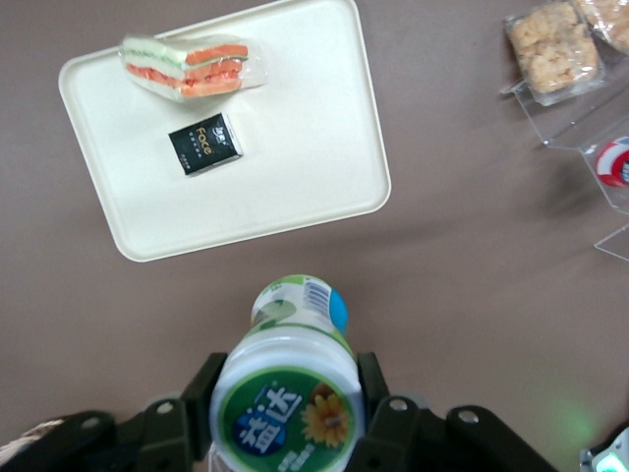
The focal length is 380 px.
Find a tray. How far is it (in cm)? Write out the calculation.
Pixel: (295, 147)
Endpoints: (84, 159), (373, 96)
Size in pixels = √((373 − 84)² + (159 − 96)²) = 296 px
True size ≈ 38.6 cm
Depth = focal length × true size / size in pixels = 380 × 38.6 / 296 = 49.6 cm
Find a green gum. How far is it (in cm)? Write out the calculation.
Pixel: (289, 393)
Endpoints: (220, 373), (358, 373)
Size in pixels = 358 − 220 = 138 px
True size ≈ 4.6 cm
Depth = focal length × true size / size in pixels = 380 × 4.6 / 138 = 12.7 cm
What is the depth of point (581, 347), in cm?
52.8
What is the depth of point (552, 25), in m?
0.404
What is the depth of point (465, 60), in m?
0.448
